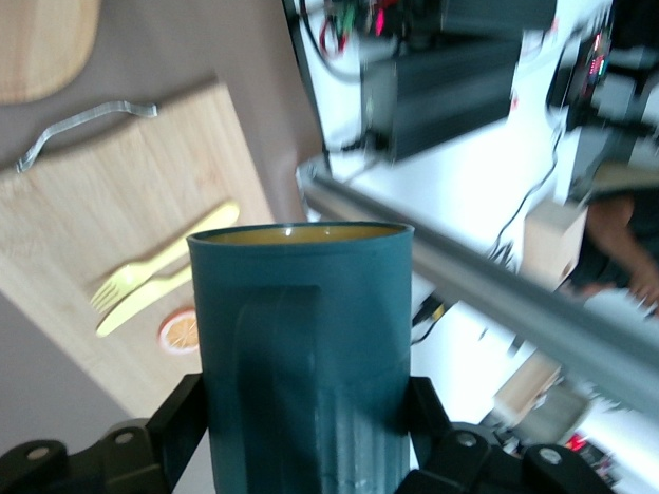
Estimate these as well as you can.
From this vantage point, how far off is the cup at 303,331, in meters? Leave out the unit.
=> 0.107
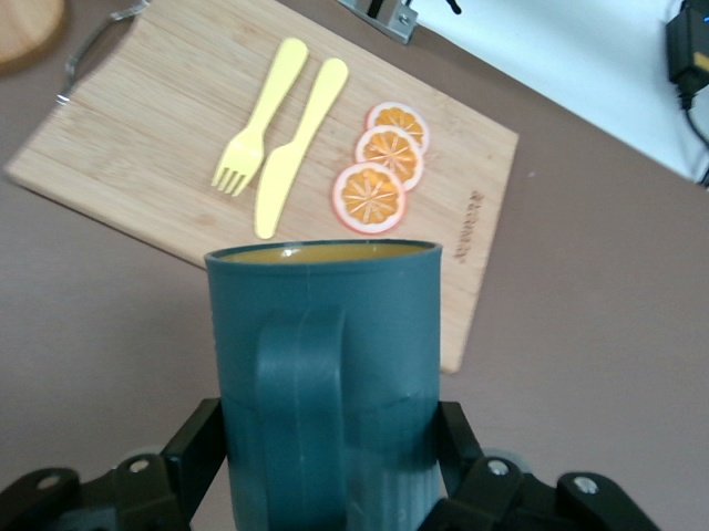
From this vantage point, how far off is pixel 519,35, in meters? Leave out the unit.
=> 0.489
